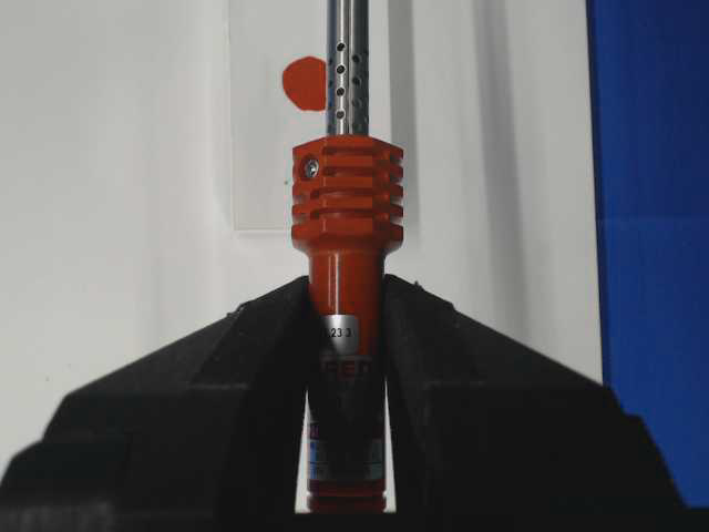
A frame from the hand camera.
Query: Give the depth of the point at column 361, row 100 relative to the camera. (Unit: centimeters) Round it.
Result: 16 centimeters
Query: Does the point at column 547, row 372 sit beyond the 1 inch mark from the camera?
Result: Yes
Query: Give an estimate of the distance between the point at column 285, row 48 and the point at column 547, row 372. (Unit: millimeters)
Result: 191 millimeters
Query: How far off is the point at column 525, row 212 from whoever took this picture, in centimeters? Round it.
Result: 27 centimeters
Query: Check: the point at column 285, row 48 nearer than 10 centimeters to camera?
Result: No
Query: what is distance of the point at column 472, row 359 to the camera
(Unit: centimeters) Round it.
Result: 9 centimeters
